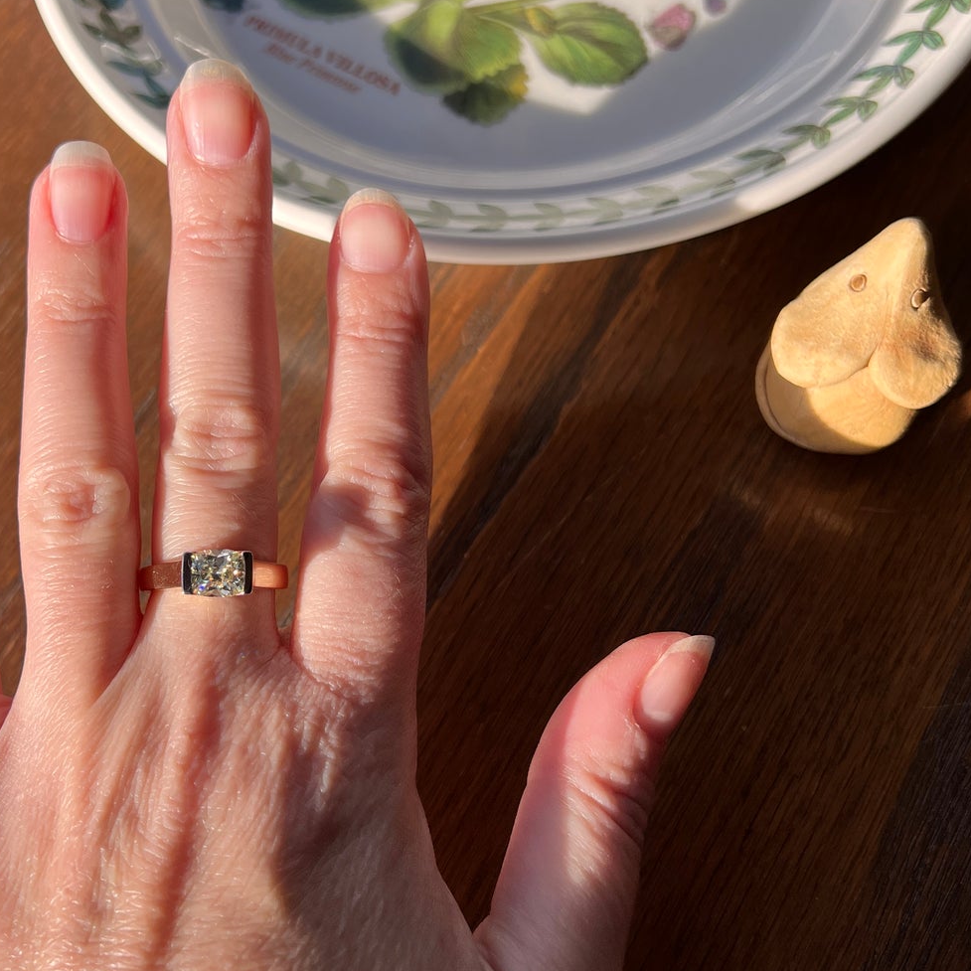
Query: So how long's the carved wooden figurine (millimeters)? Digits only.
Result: 36
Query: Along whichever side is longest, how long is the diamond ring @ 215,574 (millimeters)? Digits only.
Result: 22
